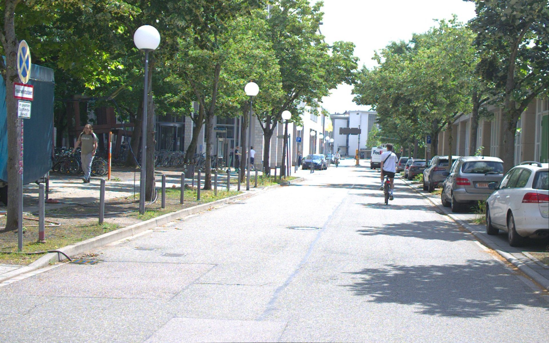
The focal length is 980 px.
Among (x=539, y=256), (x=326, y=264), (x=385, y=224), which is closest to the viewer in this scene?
(x=326, y=264)

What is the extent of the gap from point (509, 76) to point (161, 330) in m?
16.9

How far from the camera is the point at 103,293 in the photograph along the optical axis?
10.9 m

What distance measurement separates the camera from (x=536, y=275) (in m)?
13.2

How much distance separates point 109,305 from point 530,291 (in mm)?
5165

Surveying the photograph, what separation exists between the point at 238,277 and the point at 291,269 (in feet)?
4.33

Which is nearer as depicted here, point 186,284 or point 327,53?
point 186,284

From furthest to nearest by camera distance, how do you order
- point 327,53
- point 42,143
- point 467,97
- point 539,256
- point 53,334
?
point 327,53
point 467,97
point 42,143
point 539,256
point 53,334

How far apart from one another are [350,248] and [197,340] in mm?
8679

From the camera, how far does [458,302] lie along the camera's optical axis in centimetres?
1078

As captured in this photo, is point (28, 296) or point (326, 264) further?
point (326, 264)

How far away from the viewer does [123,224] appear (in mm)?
18384

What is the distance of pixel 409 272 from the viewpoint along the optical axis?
44.6 feet

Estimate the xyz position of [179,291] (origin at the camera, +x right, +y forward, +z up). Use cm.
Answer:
(-107, 1116, -140)

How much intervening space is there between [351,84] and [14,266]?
138 feet

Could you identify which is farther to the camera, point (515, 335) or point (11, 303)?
point (11, 303)

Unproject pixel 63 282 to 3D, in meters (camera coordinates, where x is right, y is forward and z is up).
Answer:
(-2.49, 11.64, -1.35)

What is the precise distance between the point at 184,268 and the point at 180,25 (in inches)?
375

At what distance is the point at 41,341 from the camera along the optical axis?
798 cm

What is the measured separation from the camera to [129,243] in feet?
53.7

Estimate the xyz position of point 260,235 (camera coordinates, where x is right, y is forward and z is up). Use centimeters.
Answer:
(-23, 1833, -126)

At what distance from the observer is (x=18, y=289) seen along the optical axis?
36.1 ft

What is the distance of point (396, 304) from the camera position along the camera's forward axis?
10.5 m
